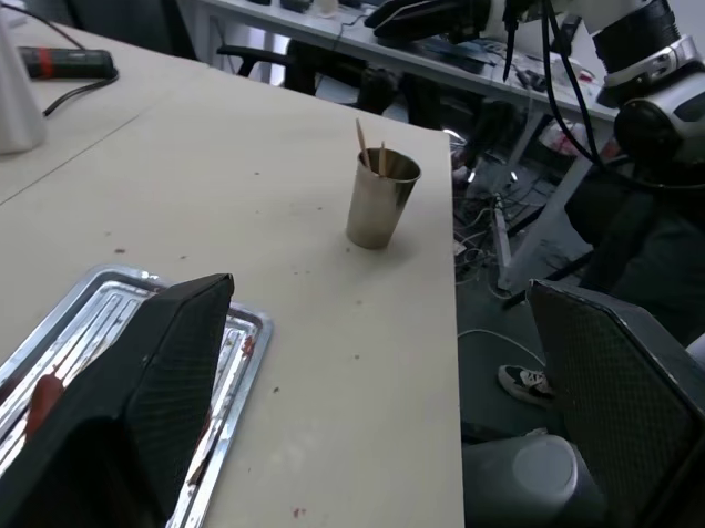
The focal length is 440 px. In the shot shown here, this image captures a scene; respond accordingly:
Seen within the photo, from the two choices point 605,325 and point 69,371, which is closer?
point 605,325

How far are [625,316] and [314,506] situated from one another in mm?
248

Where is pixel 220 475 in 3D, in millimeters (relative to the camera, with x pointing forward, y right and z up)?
(263, -81, -129)

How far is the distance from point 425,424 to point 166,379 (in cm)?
29.2

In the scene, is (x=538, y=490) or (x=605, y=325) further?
(x=538, y=490)

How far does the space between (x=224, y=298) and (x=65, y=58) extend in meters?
0.66

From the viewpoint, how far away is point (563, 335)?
0.09 meters

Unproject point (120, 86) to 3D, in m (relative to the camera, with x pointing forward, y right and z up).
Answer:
(0.638, -0.345, 0.264)

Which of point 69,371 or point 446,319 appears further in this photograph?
point 446,319

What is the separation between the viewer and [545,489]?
0.42 meters

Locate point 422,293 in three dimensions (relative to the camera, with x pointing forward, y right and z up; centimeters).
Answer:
(43.3, 6.9, -3.0)

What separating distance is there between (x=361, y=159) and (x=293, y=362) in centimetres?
21.4

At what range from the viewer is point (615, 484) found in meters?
0.07

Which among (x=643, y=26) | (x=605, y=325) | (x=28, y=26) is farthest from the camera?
(x=28, y=26)

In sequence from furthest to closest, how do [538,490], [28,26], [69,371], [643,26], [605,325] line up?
[28,26], [538,490], [643,26], [69,371], [605,325]

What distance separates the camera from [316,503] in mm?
268

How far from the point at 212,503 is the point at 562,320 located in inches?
9.52

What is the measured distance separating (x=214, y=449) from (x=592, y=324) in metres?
0.25

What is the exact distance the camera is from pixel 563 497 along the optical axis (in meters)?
0.41

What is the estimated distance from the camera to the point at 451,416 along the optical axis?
336mm

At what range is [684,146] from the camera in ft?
1.14

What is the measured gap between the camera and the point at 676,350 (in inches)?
2.62

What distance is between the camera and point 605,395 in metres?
0.07
